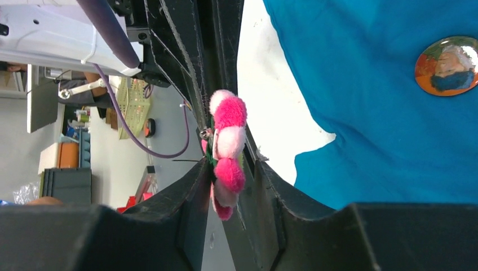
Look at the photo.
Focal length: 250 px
**Question:** Looking at the image, is the small round orange badge @ column 447, row 62 situated on the gripper's left or right?
**Answer:** Right.

**Question:** How far across, left or right, is the garment @ column 401, row 156 from the jaws? Round it. Say it as you would aloud.
**Answer:** Fourteen centimetres to the right.

**Question:** The small round orange badge @ column 447, row 62 — how far ahead of the fingertips along the approach axis? Round it. Say it as you would aloud.
**Answer:** Eight centimetres.

